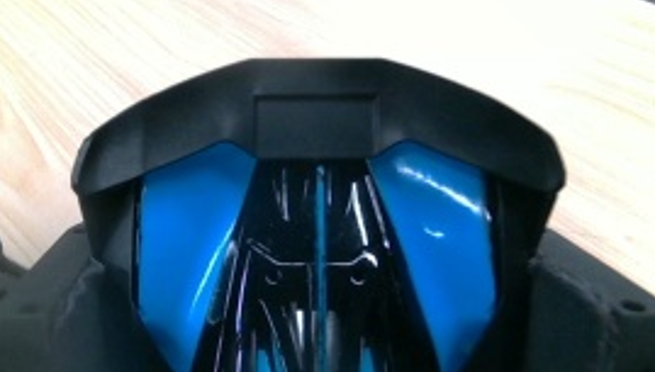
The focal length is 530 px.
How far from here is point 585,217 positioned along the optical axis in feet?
0.846

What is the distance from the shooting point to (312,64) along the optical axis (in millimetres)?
76

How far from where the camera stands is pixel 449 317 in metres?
0.077

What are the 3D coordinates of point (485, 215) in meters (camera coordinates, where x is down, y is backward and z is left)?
(0.004, -0.079, -0.022)

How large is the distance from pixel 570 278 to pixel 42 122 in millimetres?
291

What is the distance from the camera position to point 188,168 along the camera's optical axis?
0.247 ft

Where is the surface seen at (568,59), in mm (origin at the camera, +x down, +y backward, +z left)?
(-72, -329, -136)

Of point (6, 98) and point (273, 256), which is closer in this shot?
point (273, 256)

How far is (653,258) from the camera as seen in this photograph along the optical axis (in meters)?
0.246

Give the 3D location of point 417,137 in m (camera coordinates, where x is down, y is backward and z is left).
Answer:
(-0.007, -0.077, -0.012)

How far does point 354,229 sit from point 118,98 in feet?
0.857

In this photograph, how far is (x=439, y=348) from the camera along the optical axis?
7.7 cm

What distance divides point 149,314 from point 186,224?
14 millimetres

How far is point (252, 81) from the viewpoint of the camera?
0.245 ft

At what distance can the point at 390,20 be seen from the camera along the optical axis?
1.147 ft

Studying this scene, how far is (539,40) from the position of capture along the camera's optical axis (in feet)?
1.115

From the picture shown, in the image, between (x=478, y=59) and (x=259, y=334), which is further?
(x=478, y=59)

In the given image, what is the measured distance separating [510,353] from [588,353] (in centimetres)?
1.2

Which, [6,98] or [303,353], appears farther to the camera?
[6,98]

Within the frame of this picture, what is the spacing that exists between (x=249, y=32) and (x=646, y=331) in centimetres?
30.7
